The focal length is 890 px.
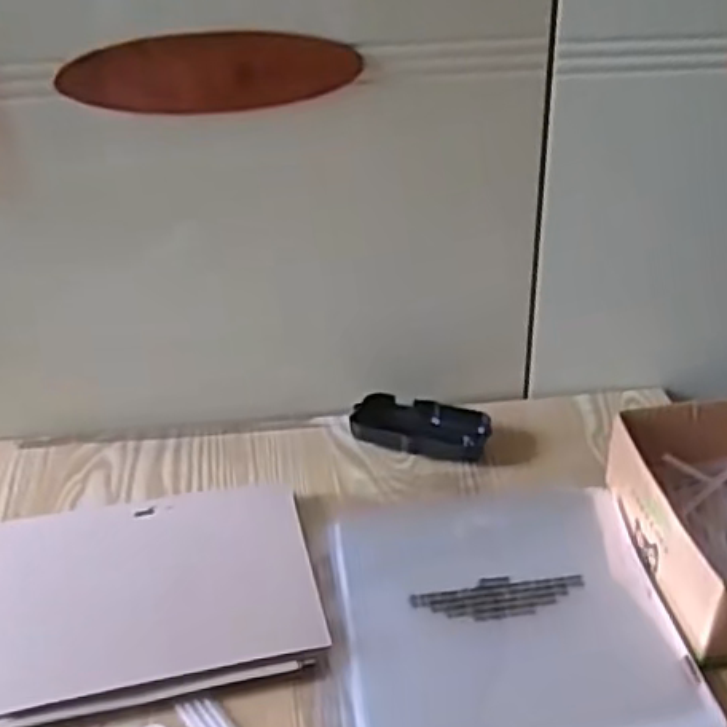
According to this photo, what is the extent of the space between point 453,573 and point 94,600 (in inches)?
9.25

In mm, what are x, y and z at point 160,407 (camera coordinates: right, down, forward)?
(-170, 39, 766)

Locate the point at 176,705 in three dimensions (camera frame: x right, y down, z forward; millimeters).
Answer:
(-111, 203, 517)

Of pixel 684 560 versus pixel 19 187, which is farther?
pixel 19 187

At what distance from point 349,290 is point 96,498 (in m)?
0.282

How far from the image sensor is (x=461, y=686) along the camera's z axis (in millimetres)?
513

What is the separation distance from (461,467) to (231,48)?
1.125 feet

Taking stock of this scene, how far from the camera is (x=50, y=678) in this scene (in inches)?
20.61

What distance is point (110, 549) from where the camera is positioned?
616 millimetres

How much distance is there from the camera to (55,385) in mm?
732

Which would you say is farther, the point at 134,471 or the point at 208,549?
the point at 134,471

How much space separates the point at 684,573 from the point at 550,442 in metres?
0.217

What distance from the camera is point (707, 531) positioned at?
599 mm

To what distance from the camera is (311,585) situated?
22.76 inches

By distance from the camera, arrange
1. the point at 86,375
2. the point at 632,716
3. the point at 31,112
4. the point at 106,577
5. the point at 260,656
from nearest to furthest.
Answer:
1. the point at 632,716
2. the point at 260,656
3. the point at 106,577
4. the point at 31,112
5. the point at 86,375

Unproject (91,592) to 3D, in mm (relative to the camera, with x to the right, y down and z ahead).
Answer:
(-177, 151, 583)

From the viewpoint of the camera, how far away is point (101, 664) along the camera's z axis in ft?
1.754

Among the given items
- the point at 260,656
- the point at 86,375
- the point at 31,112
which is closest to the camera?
the point at 260,656

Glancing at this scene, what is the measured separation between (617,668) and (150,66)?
1.631ft

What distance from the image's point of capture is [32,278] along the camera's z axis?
2.291 feet

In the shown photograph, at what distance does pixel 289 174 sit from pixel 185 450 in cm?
24.4

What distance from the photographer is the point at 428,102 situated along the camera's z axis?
0.760 metres

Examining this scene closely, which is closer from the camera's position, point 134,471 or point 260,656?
point 260,656
